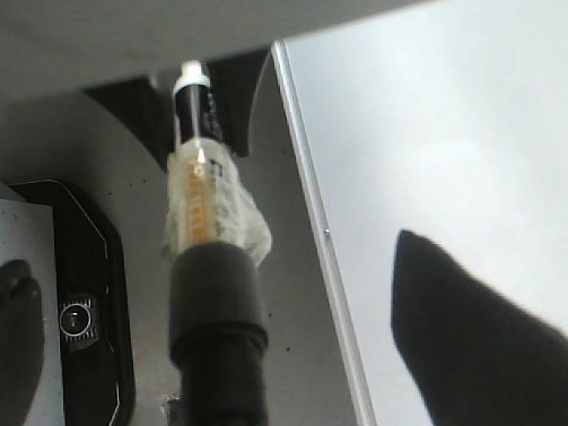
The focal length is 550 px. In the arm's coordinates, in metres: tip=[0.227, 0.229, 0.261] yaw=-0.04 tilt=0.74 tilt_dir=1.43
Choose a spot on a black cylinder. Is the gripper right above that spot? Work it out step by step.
Black cylinder: pixel (216, 320)
Spot straight below the gripper: (224, 296)
Error right in the picture: about -0.003 m
Error up in the picture: about -0.005 m
Picture right, in the arm's axes = (cos(yaw), sin(yaw)) = (cos(-0.04), sin(-0.04)) = (0.999, -0.040)
Picture up, in the arm's axes = (-sin(yaw), cos(yaw)) = (0.040, 0.999)
Move = error right * picture right + error up * picture up = -0.003 * (0.999, -0.040) + (-0.005) * (0.040, 0.999) = (-0.003, -0.005) m
New position = tip + move = (0.227, 0.229) + (-0.003, -0.005) = (0.224, 0.224) m
Distance to move = sqrt((-0.003)^2 + (-0.005)^2) = 0.006 m
Lined up (within 0.02 m)? 0.006 < 0.02, so yes
